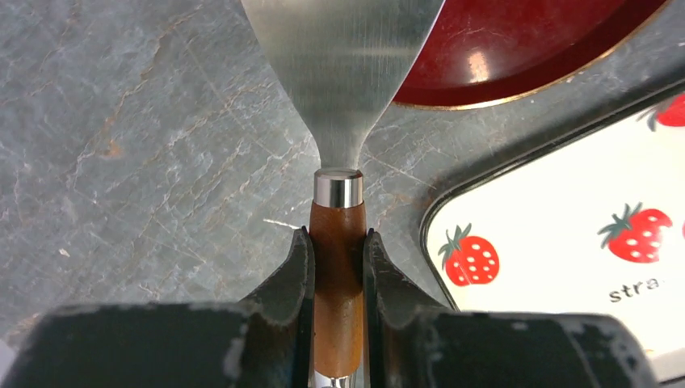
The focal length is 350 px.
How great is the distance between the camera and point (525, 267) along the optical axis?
29.3 cm

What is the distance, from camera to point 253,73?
248 millimetres

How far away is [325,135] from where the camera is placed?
12.0 cm

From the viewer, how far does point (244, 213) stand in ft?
0.967

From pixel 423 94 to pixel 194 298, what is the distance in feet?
0.917

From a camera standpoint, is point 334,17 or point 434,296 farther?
point 434,296

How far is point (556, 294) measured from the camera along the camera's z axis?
0.302 m

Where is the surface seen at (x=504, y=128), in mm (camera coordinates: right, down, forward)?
(113, -49, 252)

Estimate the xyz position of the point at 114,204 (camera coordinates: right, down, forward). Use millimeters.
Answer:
(-202, 7, 299)

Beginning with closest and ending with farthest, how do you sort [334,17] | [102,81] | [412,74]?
[334,17] → [412,74] → [102,81]

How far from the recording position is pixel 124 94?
26.0 centimetres

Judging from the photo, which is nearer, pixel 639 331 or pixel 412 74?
pixel 412 74

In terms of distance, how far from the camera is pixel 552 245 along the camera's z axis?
0.283 metres

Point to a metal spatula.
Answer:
(342, 82)

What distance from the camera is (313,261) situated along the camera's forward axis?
0.111m

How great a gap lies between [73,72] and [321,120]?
248 millimetres

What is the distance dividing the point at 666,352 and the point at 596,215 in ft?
0.550

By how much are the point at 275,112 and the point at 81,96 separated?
5.87 inches
